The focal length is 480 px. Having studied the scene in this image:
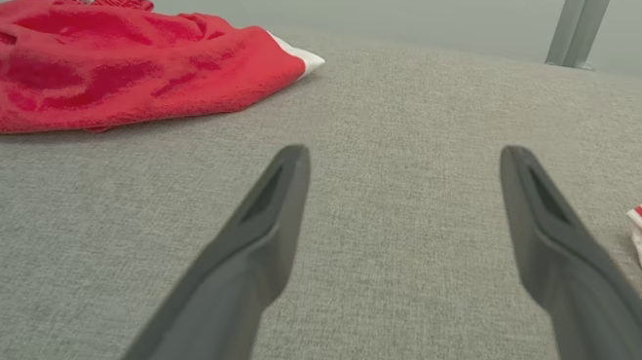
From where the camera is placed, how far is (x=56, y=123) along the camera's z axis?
0.904 feet

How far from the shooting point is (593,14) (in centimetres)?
63.1

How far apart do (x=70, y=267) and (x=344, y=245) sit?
11.7 cm

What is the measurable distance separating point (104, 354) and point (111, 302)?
0.023 meters

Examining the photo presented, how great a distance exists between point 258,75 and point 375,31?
1.417 feet

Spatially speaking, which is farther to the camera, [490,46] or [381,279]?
[490,46]

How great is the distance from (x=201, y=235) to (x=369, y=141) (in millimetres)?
113

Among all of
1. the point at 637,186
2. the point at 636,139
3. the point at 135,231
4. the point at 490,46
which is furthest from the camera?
the point at 490,46

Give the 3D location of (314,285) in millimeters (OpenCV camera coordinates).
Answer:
(-2, 46, 214)

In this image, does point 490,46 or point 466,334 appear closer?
point 466,334

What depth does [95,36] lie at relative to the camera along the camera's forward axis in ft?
1.005

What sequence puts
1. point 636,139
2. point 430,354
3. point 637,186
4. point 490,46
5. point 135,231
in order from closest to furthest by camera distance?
point 430,354 < point 135,231 < point 637,186 < point 636,139 < point 490,46

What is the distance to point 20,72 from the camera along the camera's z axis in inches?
11.14

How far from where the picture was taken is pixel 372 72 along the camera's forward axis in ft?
1.186

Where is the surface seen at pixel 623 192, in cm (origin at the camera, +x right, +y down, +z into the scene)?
(18.2, 0.8, 26.3)

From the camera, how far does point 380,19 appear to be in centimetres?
68.6

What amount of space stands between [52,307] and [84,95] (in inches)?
4.88

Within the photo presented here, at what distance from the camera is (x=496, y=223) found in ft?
0.805

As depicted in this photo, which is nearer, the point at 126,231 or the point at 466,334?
the point at 466,334

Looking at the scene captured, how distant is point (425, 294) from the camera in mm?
214

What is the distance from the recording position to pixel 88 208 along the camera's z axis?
24.5 centimetres

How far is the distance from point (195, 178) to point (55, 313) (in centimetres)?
8.7

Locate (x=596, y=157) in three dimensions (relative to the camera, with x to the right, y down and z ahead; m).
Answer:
(0.180, -0.014, 0.288)
